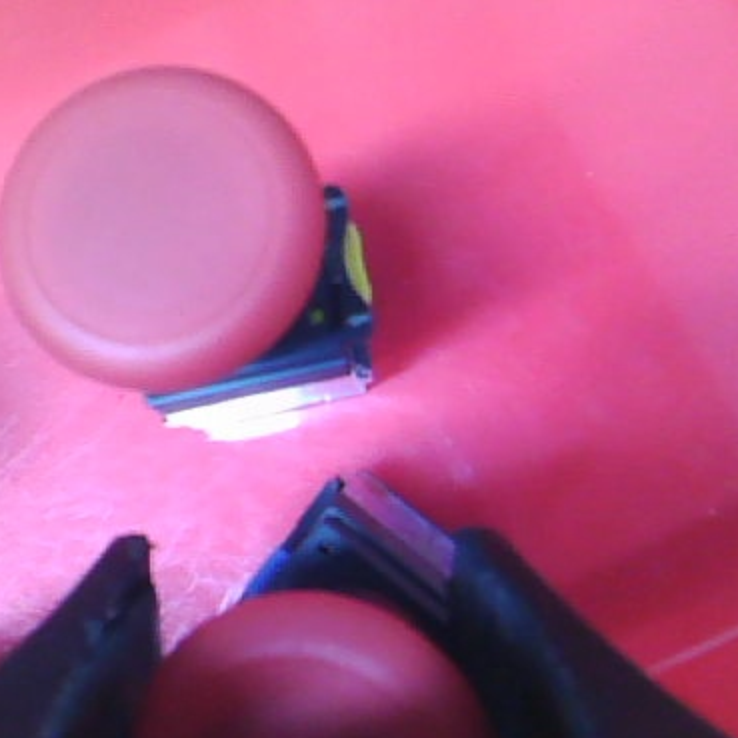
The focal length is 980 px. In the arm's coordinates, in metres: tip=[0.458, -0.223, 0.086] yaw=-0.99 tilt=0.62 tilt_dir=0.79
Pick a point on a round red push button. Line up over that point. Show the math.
Round red push button: pixel (319, 727)
Where the gripper would land: (326, 611)
Error right in the picture ≈ 0.003 m
Error up in the picture ≈ -0.009 m
Picture right, in the arm's axes = (cos(yaw), sin(yaw)) = (cos(-0.99), sin(-0.99)) = (0.549, -0.836)
Picture up, in the arm's axes = (-sin(yaw), cos(yaw)) = (0.836, 0.549)
Move = error right · picture right + error up · picture up = 0.003 · (0.549, -0.836) + (-0.009) · (0.836, 0.549) = (-0.006, -0.007) m
Goal = tip + move = (0.458, -0.223) + (-0.006, -0.007) = (0.452, -0.230) m
Length of the move = √((-0.006)² + (-0.007)²) = 0.009 m
Lined up already (within 0.02 m)? 0.009 < 0.02, so yes
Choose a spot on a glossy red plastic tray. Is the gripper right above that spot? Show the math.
Glossy red plastic tray: pixel (629, 147)
Where the gripper would land: (326, 611)
Error right in the picture ≈ 0.052 m
Error up in the picture ≈ 0.082 m
Picture right, in the arm's axes = (cos(yaw), sin(yaw)) = (cos(-0.99), sin(-0.99)) = (0.549, -0.836)
Picture up, in the arm's axes = (-sin(yaw), cos(yaw)) = (0.836, 0.549)
Move = error right · picture right + error up · picture up = 0.052 · (0.549, -0.836) + 0.082 · (0.836, 0.549) = (0.097, 0.002) m
Goal = tip + move = (0.458, -0.223) + (0.097, 0.002) = (0.555, -0.221) m
Length of the move = √(0.097² + 0.002²) = 0.097 m
Lined up (within 0.02 m)? 0.097 ≥ 0.02, so no
